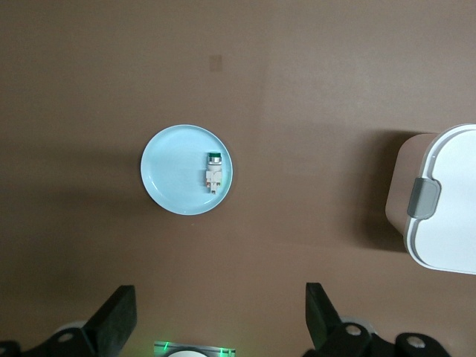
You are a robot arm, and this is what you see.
the plate width estimate = 187mm
the plate distance from viewpoint = 596mm
the box camera depth = 443mm
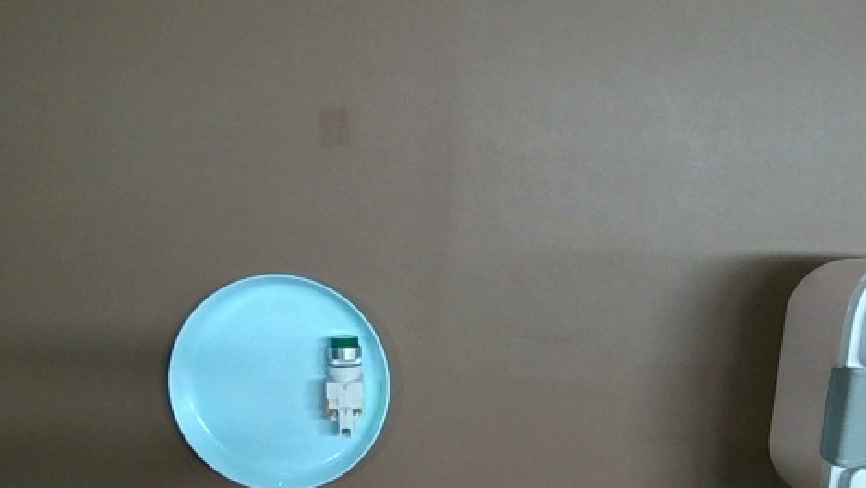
the light blue plate width estimate = 186mm
the white-and-green component distance from viewpoint = 580mm
the light blue plate camera depth = 612mm
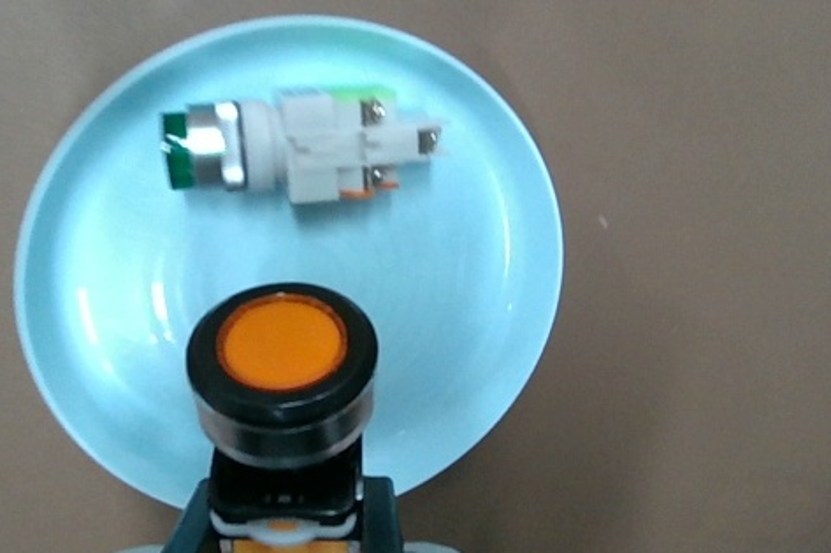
the orange switch width estimate = 24mm
the orange switch distance from viewpoint = 120mm
the blue plate camera depth = 262mm
